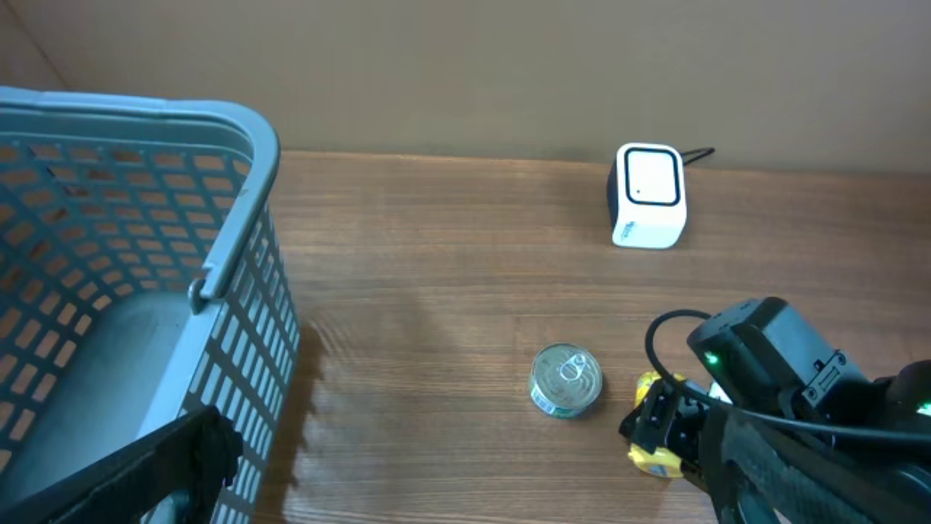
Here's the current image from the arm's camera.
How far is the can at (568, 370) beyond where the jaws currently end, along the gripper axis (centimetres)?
33.5 cm
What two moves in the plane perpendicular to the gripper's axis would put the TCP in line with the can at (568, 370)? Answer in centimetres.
11.0 cm right, 25.5 cm down
